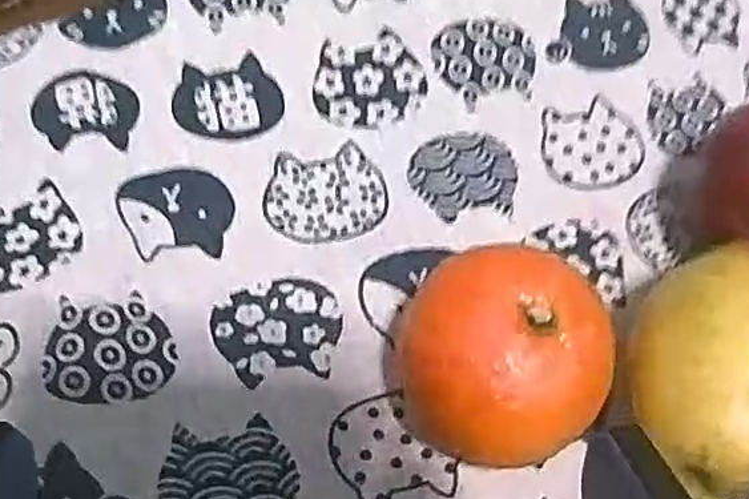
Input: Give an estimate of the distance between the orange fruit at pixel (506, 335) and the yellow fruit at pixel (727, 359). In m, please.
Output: Close to 0.061 m.
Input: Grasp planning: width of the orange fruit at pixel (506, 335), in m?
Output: 0.059 m wide.
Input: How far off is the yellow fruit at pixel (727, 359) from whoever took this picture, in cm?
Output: Its depth is about 19.2 cm.
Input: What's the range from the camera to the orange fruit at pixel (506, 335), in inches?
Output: Around 8.0 in.
